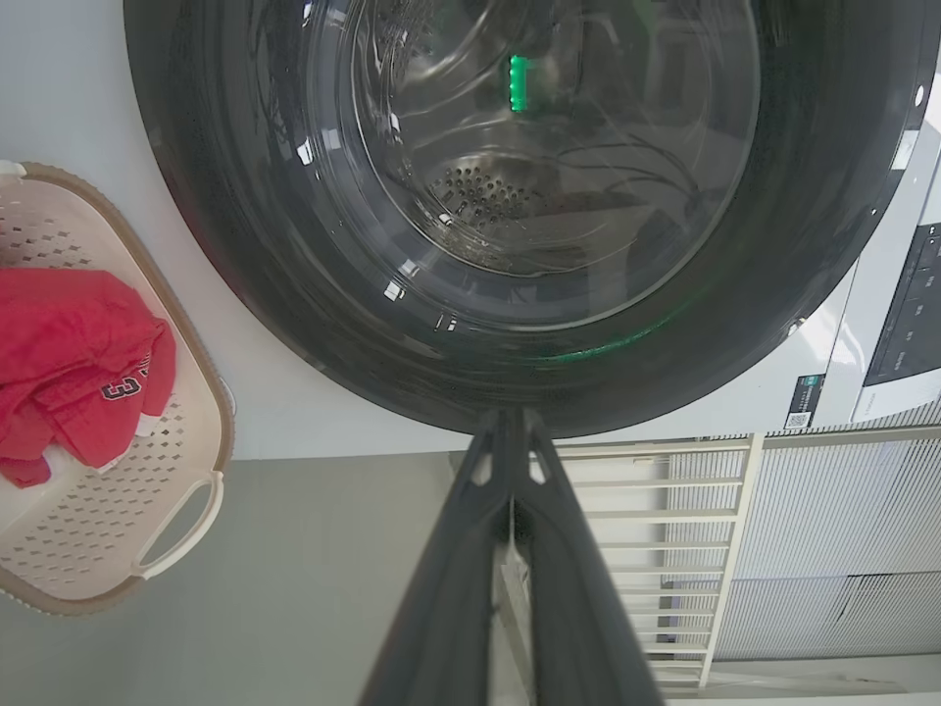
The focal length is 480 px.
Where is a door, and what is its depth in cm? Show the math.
Position in the image: (274, 245)
Edges: (187, 218), (880, 218)
Apparent size = 880 - 187 = 693 px
Actual size ≈ 45.3 cm
Distance from the camera = focal length × actual size / apparent size = 480 × 45.3 / 693 = 31.4 cm
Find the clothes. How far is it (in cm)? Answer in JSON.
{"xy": [11, 343], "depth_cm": 29.2}
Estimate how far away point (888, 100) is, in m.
0.253
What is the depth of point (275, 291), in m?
0.349
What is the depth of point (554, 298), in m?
0.397
